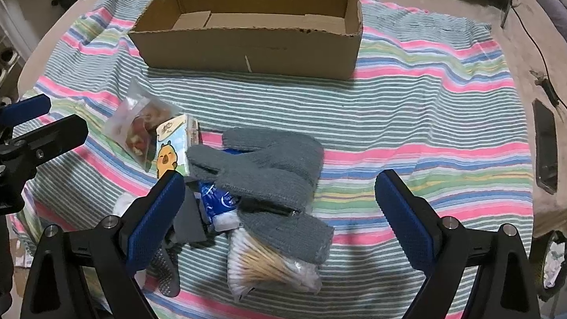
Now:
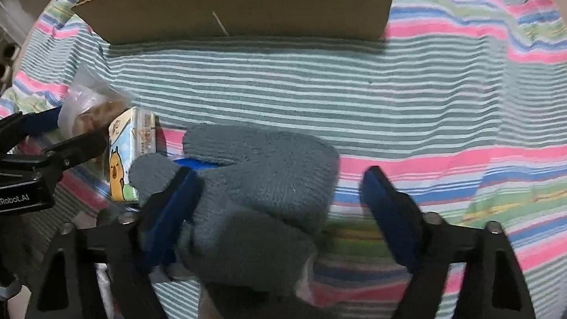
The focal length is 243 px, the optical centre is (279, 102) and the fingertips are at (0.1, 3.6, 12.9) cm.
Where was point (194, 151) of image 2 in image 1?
[231, 143]
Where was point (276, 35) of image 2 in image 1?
[284, 74]
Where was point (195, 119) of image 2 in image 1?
[229, 125]
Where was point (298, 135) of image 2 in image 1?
[299, 135]
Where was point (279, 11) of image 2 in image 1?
[289, 60]
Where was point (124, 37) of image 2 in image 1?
[166, 64]
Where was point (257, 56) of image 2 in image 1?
[272, 87]
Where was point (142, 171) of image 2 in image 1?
[198, 154]
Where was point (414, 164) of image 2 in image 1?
[370, 154]
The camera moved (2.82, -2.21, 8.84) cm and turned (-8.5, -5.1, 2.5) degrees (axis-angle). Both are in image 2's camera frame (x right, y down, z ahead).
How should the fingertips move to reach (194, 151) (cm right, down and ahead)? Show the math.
Match in image 1: (231, 143)
Lens distortion: small
Corrected for the turn = (231, 143) rotated by (8.5, 5.1, -2.5) degrees = (255, 108)
Shift in x = 255 - 194 = 61 px
Pixels from centre = 255 - 279 = -24 px
Depth = (focal length * move right - pixels from centre * move ahead) / shift = (243 * 2.82 - (-24) * 8.84) / 61 = (685.26 - (-212.16)) / 61 = 897.42 / 61 = 14.7 cm
Right of the camera ~ -5.4 cm
Down from the camera ~ 3.2 cm
From the fingertips = (right, down, depth) - fingertips = (-5.4, 3.2, 14.7) - (0.1, 3.6, 12.9) = (-5.5, -0.4, 1.8) cm
Would closing now pinch that exact spot? no
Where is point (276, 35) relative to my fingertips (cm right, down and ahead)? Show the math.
Match in image 1: (284, 74)
Lens distortion: small
Corrected for the turn = (284, 74) rotated by (8.5, 5.1, -2.5) degrees = (304, 36)
Shift in x = 304 - 276 = 28 px
Pixels from centre = 304 - 279 = 25 px
Depth = (focal length * move right - pixels from centre * move ahead) / shift = (243 * 2.82 - 25 * 8.84) / 28 = (685.26 - 221) / 28 = 464.26 / 28 = 16.6 cm
Right of the camera = (x - centre x) * depth / focal length = (276 - 279) * 16.6 / 243 = -0.2 cm
Down from the camera = (y - centre y) * depth / focal length = (35 - 102) * 16.6 / 243 = -4.6 cm
From the fingertips = (right, down, depth) - fingertips = (-0.2, -4.6, 16.6) - (0.1, 3.6, 12.9) = (-0.3, -8.2, 3.7) cm
Would closing now pinch that exact spot? no
